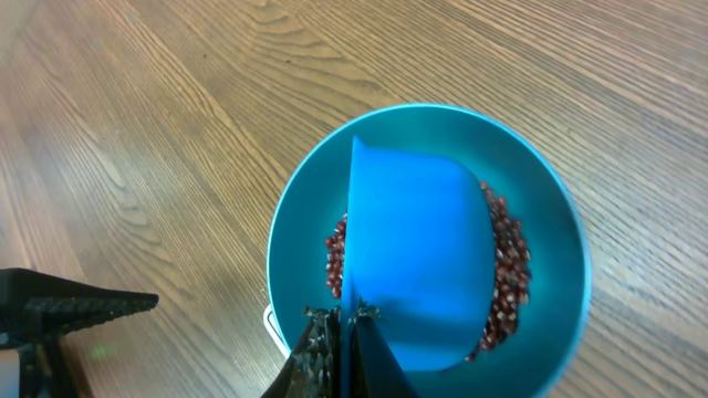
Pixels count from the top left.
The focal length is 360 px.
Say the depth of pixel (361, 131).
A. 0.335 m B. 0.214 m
B.
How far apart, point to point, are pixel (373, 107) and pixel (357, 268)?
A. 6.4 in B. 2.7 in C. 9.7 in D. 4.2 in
C.
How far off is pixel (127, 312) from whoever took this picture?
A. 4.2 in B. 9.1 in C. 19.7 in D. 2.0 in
B.
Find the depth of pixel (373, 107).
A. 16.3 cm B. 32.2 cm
B.
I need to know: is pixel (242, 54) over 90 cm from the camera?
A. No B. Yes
A.
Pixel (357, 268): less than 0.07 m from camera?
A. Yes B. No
B.
